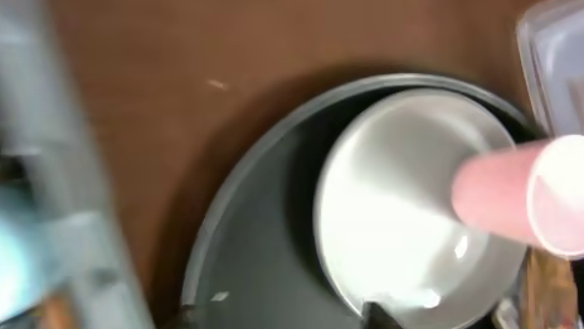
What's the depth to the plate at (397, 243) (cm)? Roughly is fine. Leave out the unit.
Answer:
32
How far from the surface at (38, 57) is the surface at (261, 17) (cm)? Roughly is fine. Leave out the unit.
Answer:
15
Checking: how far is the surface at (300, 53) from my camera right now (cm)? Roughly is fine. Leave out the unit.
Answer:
31
